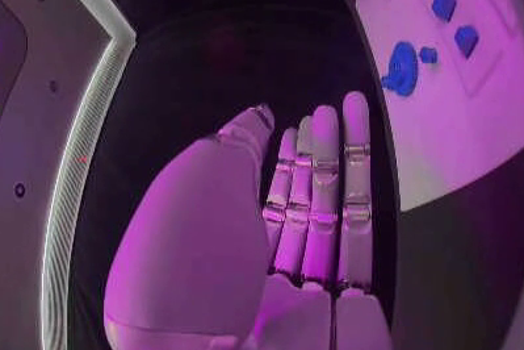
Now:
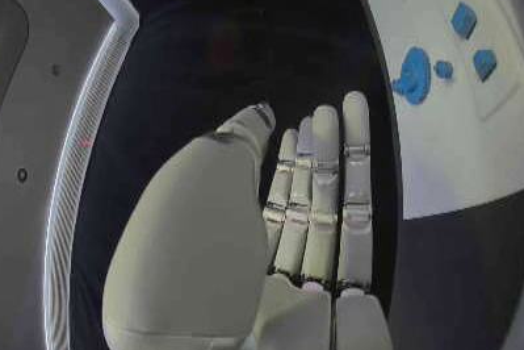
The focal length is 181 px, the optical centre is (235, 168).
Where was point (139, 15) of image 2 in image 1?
[136, 33]
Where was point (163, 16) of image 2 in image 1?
[160, 32]
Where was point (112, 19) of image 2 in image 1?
[109, 37]
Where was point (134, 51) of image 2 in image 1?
[132, 67]
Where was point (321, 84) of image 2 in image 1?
[314, 92]
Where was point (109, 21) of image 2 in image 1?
[107, 39]
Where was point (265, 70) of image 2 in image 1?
[260, 80]
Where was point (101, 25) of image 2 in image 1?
[99, 43]
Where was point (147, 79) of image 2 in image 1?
[145, 93]
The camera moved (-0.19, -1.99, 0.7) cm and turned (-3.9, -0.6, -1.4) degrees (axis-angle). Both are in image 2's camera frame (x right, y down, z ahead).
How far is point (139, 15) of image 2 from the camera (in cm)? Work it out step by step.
In image 1: (136, 33)
Lens distortion: too large to triangulate
Depth by eye ~ 118.7 cm
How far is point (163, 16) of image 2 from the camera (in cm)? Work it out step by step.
In image 1: (160, 32)
Lens distortion: too large to triangulate
Depth by eye ~ 109.6 cm
